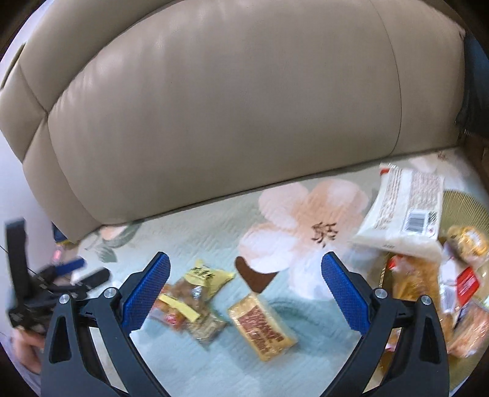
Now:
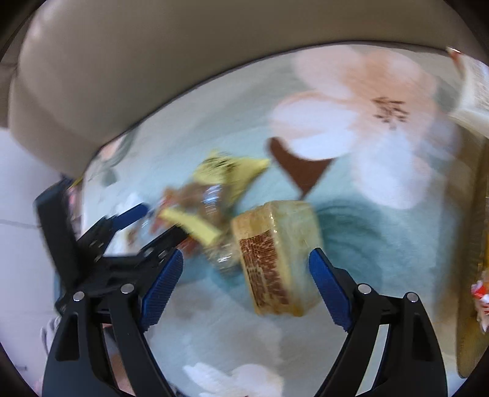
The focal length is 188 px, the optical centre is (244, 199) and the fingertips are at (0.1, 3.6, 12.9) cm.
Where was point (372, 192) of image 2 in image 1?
[302, 292]
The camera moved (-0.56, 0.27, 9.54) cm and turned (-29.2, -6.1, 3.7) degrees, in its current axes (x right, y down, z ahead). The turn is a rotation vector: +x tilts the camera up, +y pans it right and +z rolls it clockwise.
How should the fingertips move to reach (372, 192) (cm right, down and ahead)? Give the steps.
Match in image 1: (302, 292)
Lens distortion: too large to triangulate
Depth by eye ~ 12.7 cm
Right of the camera ~ 10.3 cm
Down from the camera ~ -0.6 cm
From the fingertips = (right, down, depth) - fingertips = (10.3, -0.6, 12.7) - (0.1, 3.6, 12.9) = (10.2, -4.2, -0.2) cm
Would the fingertips close on that exact spot? no
